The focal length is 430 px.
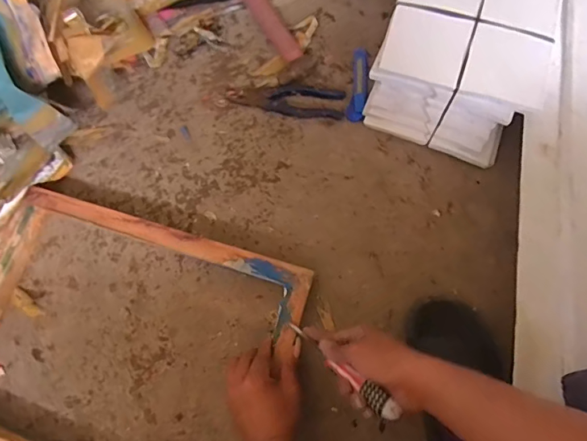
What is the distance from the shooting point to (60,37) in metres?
0.598

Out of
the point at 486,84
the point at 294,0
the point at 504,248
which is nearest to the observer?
the point at 486,84

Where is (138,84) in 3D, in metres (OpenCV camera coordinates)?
(-0.257, -0.226, 0.708)

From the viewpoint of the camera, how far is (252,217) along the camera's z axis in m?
0.655

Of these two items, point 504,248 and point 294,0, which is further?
point 294,0

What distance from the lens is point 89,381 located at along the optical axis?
23.73 inches

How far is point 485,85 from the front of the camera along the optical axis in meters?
0.563

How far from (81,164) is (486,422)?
2.118 ft

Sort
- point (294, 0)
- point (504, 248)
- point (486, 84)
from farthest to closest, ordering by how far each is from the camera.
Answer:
point (294, 0) → point (504, 248) → point (486, 84)

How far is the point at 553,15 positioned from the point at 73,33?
0.663 m

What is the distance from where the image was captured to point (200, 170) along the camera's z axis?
677 millimetres

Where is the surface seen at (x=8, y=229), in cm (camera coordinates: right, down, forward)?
(-41.8, 1.3, 62.7)

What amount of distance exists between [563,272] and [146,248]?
58.0 centimetres

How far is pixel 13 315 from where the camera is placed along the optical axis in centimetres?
61.8

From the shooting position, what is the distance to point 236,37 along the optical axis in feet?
2.407

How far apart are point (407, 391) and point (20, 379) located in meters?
0.532

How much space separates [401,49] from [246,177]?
0.291m

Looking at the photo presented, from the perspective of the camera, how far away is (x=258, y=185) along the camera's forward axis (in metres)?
0.669

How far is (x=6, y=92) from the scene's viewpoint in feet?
1.833

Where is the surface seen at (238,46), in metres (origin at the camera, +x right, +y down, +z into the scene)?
(-0.095, -0.298, 0.731)

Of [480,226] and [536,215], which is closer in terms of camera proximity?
[536,215]

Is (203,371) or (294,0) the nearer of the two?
(203,371)

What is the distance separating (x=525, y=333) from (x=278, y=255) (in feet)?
1.117
